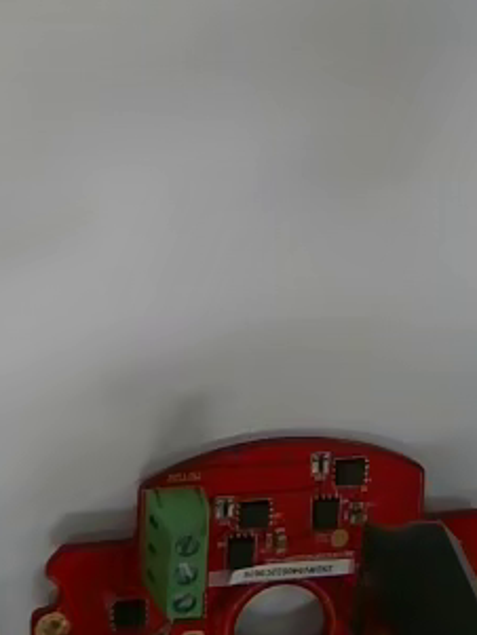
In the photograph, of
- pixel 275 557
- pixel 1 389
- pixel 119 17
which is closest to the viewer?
pixel 119 17

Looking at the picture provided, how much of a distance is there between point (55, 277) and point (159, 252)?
0.057ft

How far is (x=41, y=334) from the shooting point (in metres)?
0.138

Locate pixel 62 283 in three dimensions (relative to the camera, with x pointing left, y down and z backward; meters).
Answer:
(0.029, -0.006, -0.136)

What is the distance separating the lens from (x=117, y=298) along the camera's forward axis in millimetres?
139

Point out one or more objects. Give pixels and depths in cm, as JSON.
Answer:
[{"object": "board", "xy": [247, 625], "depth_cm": 16.9}]

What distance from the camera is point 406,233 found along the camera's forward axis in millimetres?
147

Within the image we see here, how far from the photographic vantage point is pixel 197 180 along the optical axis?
0.439 feet

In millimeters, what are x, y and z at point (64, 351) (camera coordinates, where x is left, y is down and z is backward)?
(29, 5, -140)

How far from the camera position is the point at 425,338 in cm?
15.7

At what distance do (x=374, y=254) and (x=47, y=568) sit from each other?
79 millimetres

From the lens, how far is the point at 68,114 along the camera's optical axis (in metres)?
0.124

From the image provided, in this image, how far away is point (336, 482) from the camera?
0.161 meters

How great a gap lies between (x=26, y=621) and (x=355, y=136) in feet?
0.346

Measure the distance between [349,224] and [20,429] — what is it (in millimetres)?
66

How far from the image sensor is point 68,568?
154mm

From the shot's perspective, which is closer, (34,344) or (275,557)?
(34,344)

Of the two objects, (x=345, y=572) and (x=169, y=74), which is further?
(x=345, y=572)
